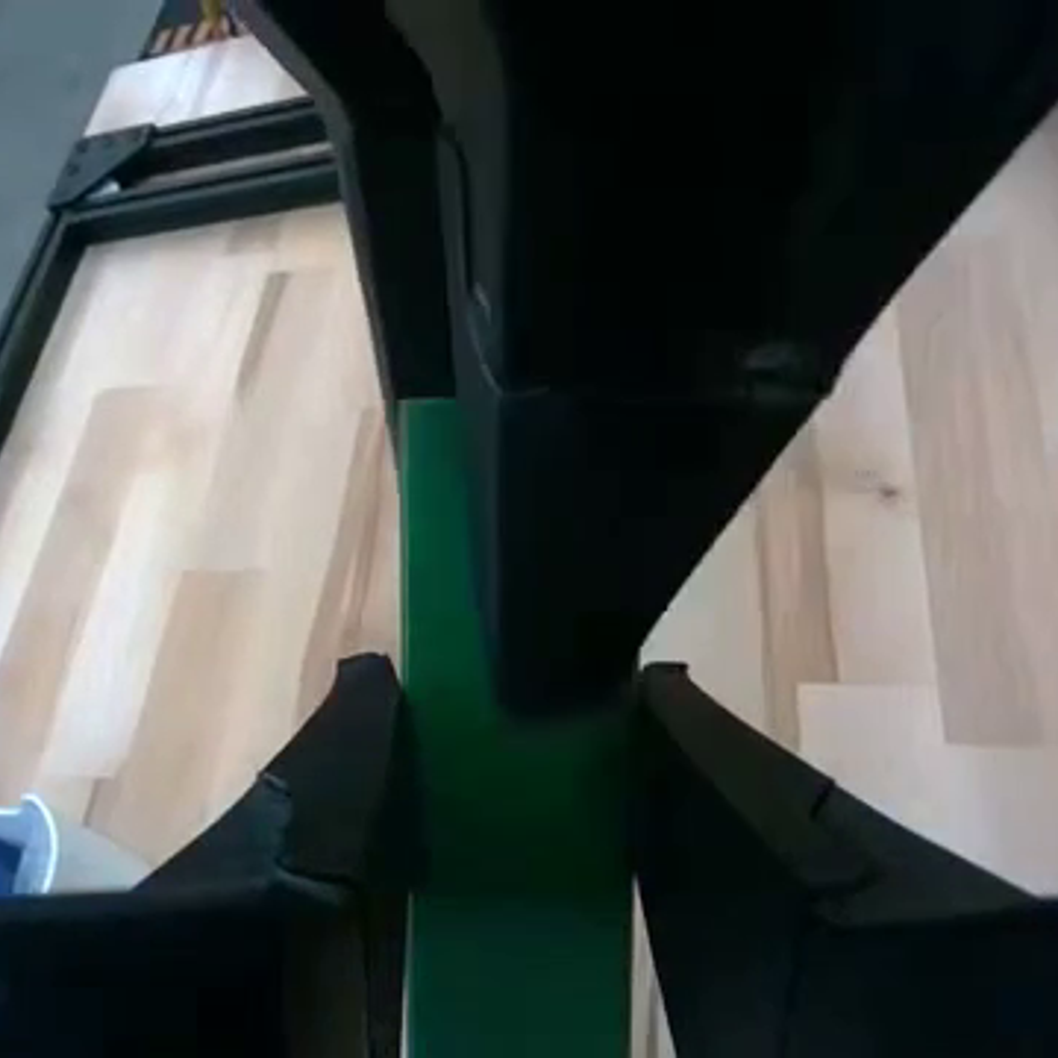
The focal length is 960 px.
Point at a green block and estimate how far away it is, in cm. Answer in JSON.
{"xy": [521, 927], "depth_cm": 9.4}
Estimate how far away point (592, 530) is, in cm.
7.6
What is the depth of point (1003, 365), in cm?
35.7
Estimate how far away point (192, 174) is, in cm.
56.6
